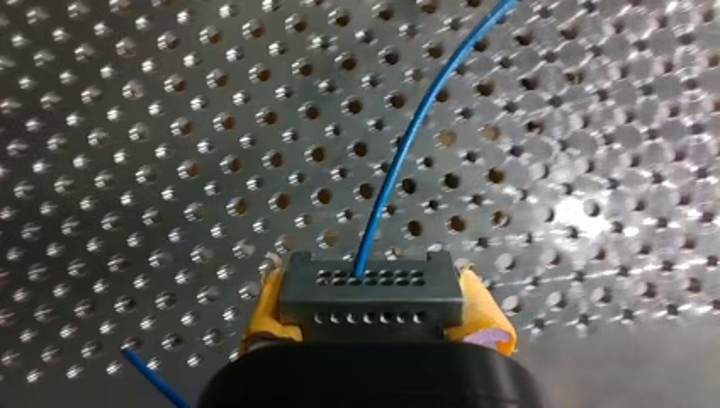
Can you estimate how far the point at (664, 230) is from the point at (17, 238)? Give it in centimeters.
30.0
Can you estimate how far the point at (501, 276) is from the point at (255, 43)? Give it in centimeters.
15.6
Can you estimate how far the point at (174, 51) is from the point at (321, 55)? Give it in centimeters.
6.9
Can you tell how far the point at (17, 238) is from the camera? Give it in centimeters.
24.4
